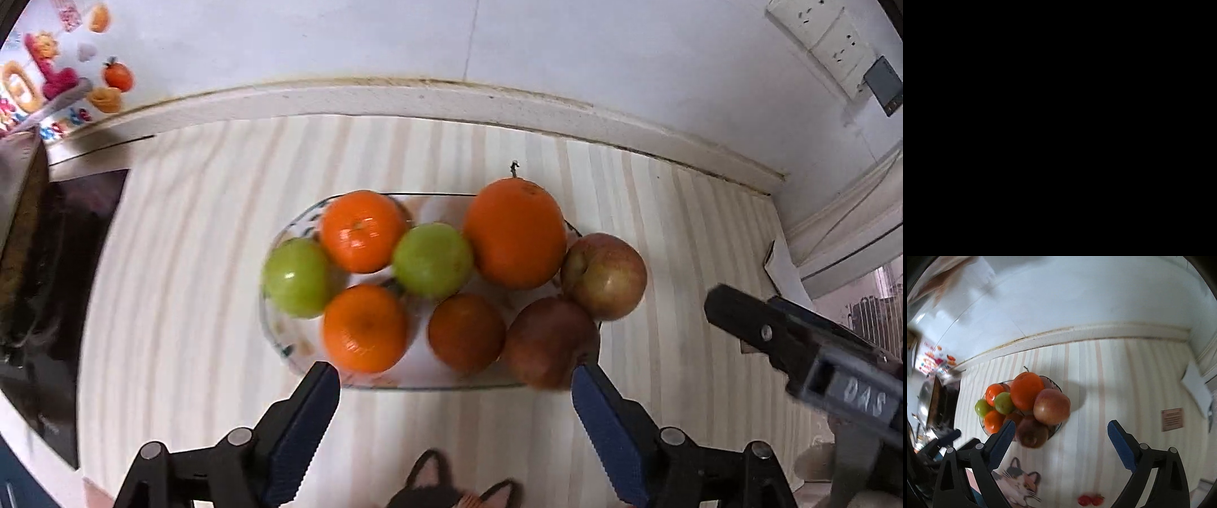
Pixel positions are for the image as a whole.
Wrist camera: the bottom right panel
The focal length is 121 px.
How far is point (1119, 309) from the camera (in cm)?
21.4
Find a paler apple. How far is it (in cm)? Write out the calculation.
Pixel: (1051, 406)
Opposite edges: (1034, 404), (1070, 410)
Size in pixels = √((1070 - 1034)² + (410 - 404)²) = 36 px
Physical size ≈ 6.2 cm
Distance from the camera = focal length × physical size / size in pixels = 121 × 6.2 / 36 = 20.8 cm
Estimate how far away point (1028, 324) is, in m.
0.286
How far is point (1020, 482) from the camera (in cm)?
23.5
